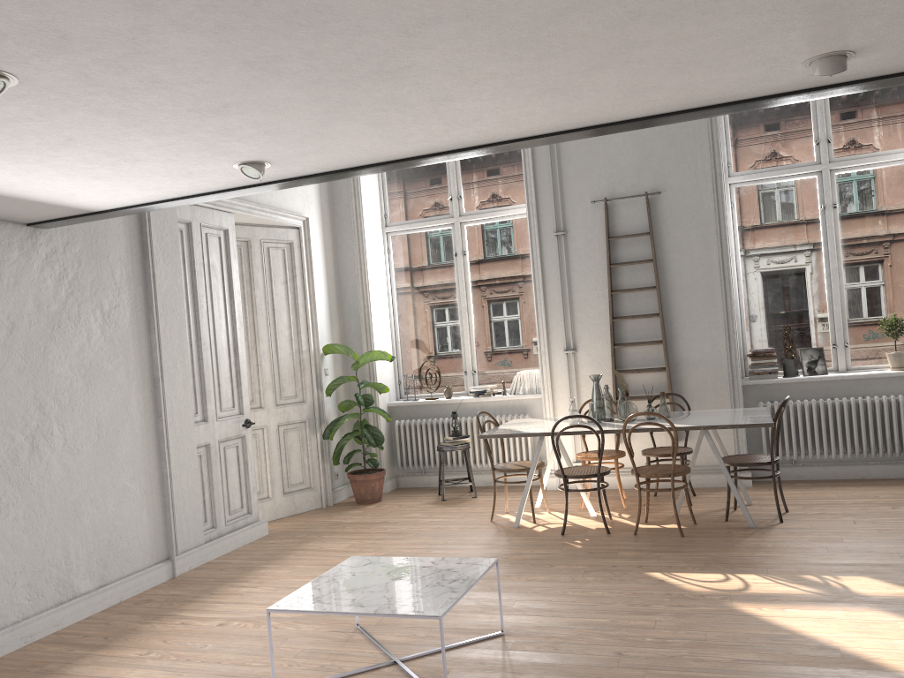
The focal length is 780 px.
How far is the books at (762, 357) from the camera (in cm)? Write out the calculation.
Opposite edges: (749, 358), (776, 357)
Actual size ≈ 26.1 cm
Size in the image = √((776 - 749)² + (358 - 357)²) = 27 px
Distance from the camera = focal length · actual size / size in the image = 780 · 26.1 / 27 = 754.0 cm
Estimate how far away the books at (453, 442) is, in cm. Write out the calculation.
Opposite edges: (441, 442), (470, 441)
Actual size ≈ 29.7 cm
Size in the image = √((470 - 441)² + (442 - 441)²) = 29 px
Distance from the camera = focal length · actual size / size in the image = 780 · 29.7 / 29 = 798.8 cm
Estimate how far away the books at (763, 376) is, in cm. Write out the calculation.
Opposite edges: (749, 378), (778, 375)
Actual size ≈ 27.9 cm
Size in the image = √((778 - 749)² + (378 - 375)²) = 29 px
Distance from the camera = focal length · actual size / size in the image = 780 · 27.9 / 29 = 750.4 cm
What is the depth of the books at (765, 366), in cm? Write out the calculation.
Opposite edges: (749, 366), (778, 366)
Actual size ≈ 28.2 cm
Size in the image = 778 - 749 = 29 px
Distance from the camera = focal length · actual size / size in the image = 780 · 28.2 / 29 = 758.5 cm
